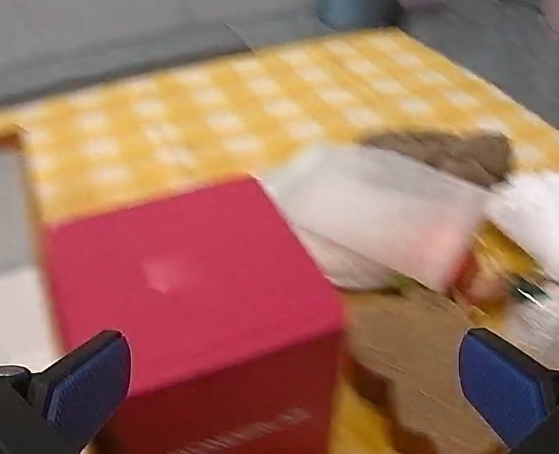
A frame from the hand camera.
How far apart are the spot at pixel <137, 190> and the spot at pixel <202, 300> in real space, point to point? 26.7 centimeters
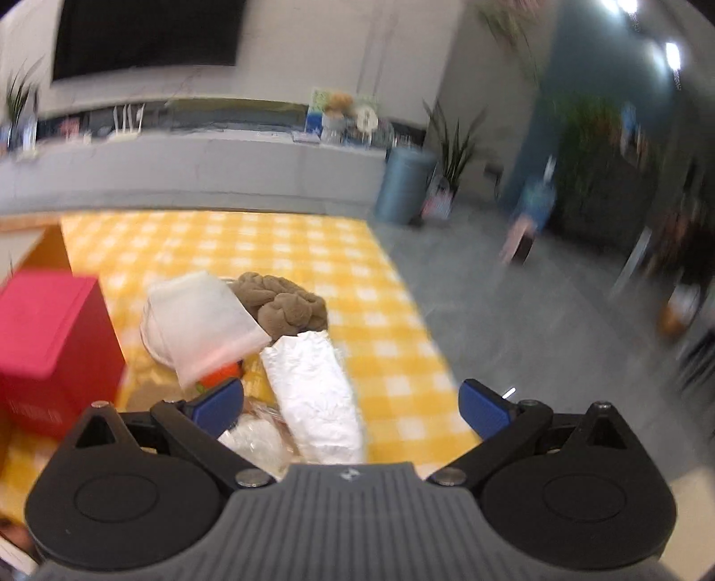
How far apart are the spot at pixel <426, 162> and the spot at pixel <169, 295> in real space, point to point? 146.3 centimeters
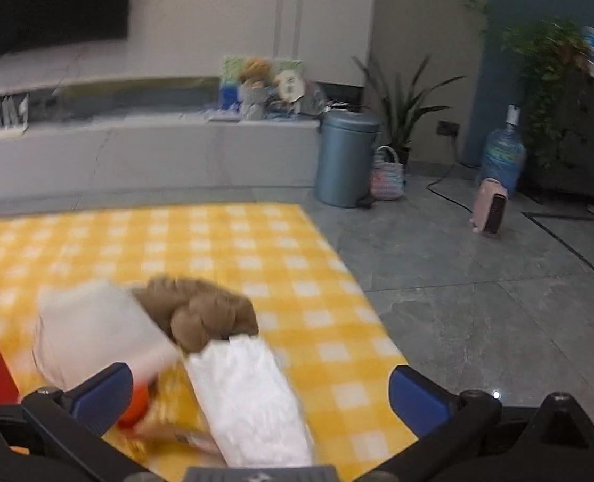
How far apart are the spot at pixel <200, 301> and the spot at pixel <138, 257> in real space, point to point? 21.2 centimeters
